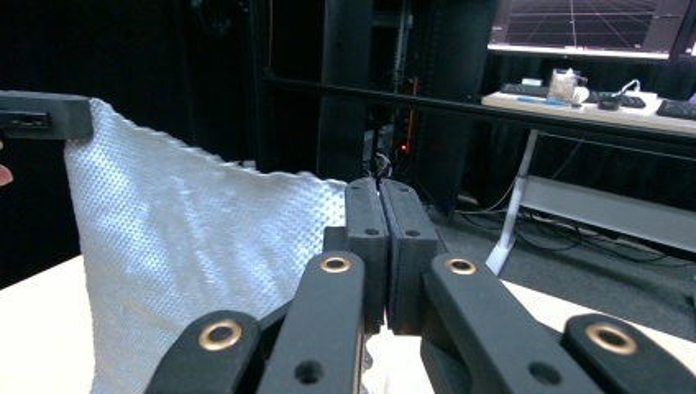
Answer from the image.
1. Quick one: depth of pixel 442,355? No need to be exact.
The distance from the camera to pixel 442,355 is 7 cm.
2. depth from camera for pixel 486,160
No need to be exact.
Seen from the camera, pixel 486,160 lies at a depth of 191 cm.
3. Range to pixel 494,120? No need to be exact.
Pixel 494,120 lies at roughly 98 cm from the camera.
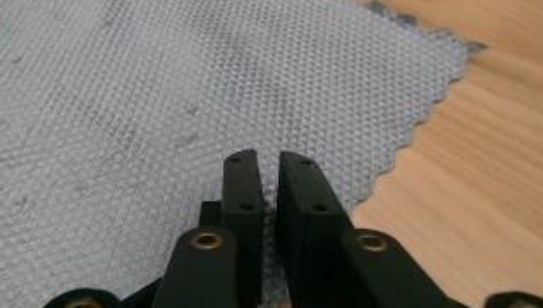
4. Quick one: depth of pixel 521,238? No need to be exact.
The distance from the camera to pixel 521,238 is 12 cm.
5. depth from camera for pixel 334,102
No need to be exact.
Seen from the camera, pixel 334,102 lies at a depth of 12 cm.
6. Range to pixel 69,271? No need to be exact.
Pixel 69,271 lies at roughly 8 cm from the camera.
